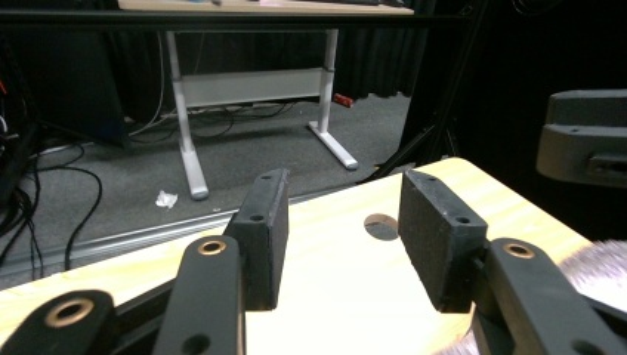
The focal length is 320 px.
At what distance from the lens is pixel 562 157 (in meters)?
0.138

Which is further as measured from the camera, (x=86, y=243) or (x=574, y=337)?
(x=86, y=243)

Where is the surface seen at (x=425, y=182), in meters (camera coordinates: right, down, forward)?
(0.033, 0.001, 0.094)

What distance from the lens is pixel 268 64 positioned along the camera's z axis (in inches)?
76.30

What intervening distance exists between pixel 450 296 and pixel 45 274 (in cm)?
131.1

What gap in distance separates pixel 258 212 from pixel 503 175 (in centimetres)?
149.6

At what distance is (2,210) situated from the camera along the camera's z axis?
1.198 meters

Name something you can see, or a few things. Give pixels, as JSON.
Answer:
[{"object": "cloth", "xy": [599, 266]}]

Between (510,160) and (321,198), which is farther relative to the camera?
(510,160)

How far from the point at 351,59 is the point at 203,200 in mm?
1407

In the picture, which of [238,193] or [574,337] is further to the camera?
[238,193]

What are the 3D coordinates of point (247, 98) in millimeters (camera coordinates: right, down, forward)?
(-336, -403, 1626)

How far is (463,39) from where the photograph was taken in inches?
49.37

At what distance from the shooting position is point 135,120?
1791 mm

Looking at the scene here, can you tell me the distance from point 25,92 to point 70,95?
1.082ft

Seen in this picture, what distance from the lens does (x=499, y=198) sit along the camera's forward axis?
498mm

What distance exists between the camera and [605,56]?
3.246ft

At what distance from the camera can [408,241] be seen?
0.335 ft
